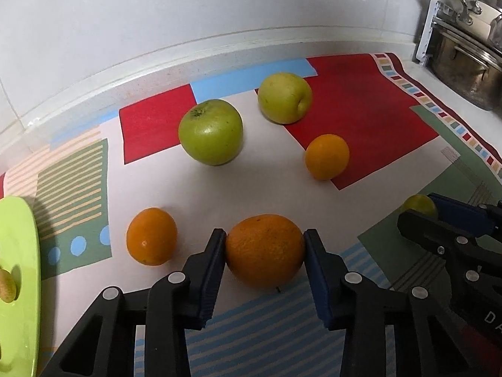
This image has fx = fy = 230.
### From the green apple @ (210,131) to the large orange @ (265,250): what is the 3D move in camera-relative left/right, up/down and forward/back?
Right by 0.037 metres, down by 0.063 metres and back by 0.053 metres.

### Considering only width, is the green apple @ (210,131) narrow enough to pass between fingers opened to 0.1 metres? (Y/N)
Y.

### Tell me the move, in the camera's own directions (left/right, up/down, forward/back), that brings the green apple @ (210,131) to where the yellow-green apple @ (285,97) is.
Right by 0.054 metres, up by 0.036 metres and forward by 0.034 metres.

